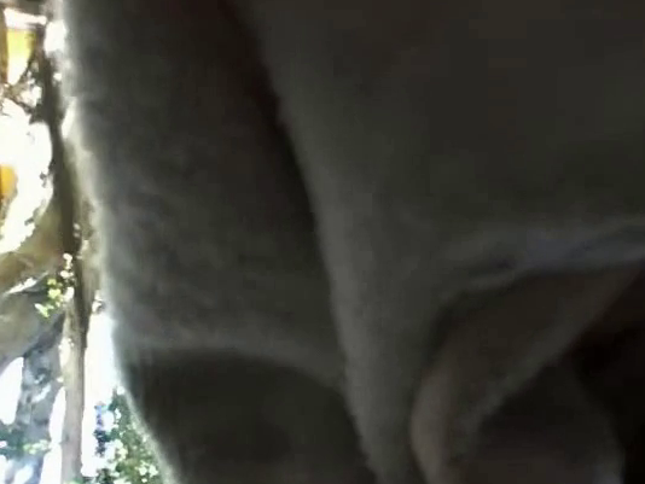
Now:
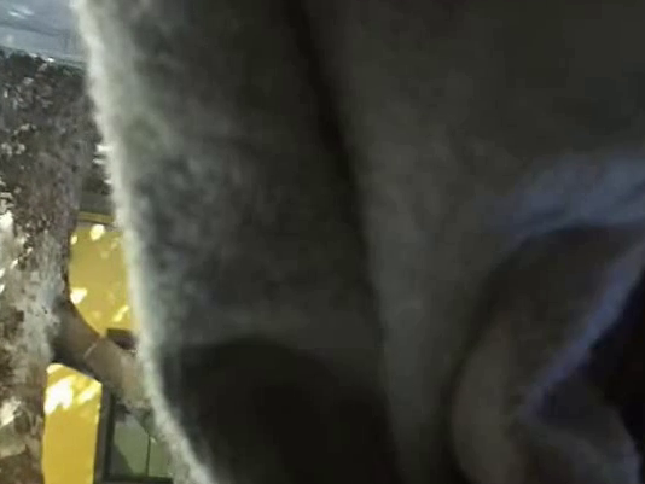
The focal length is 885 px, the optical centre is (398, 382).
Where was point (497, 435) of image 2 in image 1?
moved
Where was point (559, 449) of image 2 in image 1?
moved
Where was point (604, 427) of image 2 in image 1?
moved
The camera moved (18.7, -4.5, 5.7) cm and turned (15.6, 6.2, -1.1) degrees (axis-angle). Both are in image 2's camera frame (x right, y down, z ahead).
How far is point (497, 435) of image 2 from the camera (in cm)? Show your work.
In image 1: it moved, so can't triangulate
Estimated depth ≈ 12.8 cm
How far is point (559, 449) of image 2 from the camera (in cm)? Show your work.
In image 1: it moved, so can't triangulate
Estimated depth ≈ 12.7 cm
